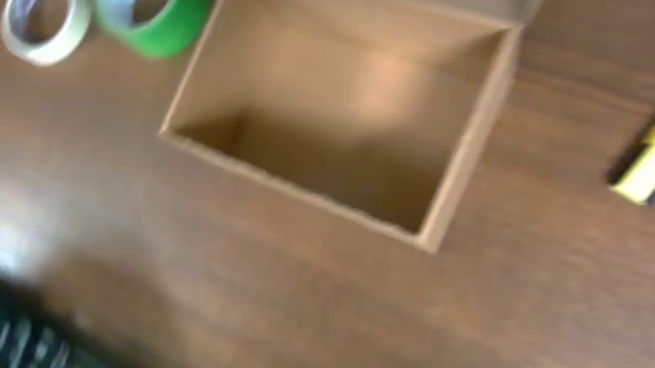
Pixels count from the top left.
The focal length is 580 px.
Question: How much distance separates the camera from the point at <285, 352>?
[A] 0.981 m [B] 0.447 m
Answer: [B] 0.447 m

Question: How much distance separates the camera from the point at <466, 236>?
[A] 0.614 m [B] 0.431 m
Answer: [B] 0.431 m

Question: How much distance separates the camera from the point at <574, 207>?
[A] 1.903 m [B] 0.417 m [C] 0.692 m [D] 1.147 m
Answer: [B] 0.417 m

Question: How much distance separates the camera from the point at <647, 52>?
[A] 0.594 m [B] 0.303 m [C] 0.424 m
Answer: [C] 0.424 m

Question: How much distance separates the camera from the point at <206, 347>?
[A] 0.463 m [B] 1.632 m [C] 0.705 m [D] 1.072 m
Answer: [A] 0.463 m

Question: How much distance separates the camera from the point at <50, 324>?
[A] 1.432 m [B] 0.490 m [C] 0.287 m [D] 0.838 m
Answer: [B] 0.490 m

